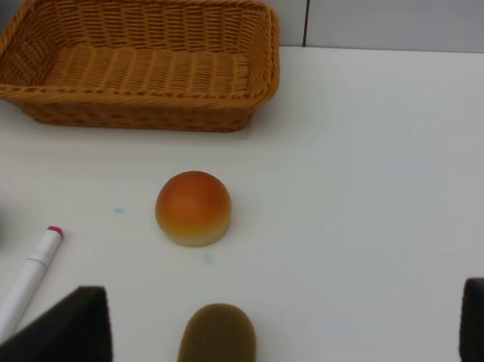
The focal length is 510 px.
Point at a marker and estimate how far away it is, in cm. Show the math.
Location: (13, 306)
Opposite edges: (17, 279), (36, 289)
Apparent size = √((36 − 17)² + (289 − 279)²) = 21 px
Actual size ≈ 1.6 cm
Depth = focal length × actual size / apparent size = 510 × 1.6 / 21 = 38.9 cm
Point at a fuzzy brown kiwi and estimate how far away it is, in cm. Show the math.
Location: (218, 340)
Opposite edges: (182, 340), (255, 340)
Apparent size = 255 − 182 = 73 px
Actual size ≈ 5.0 cm
Depth = focal length × actual size / apparent size = 510 × 5.0 / 73 = 34.9 cm
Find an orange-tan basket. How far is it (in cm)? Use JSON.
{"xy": [110, 61], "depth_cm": 62.1}
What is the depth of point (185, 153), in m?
0.527
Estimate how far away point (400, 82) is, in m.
0.622
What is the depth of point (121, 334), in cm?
39.4
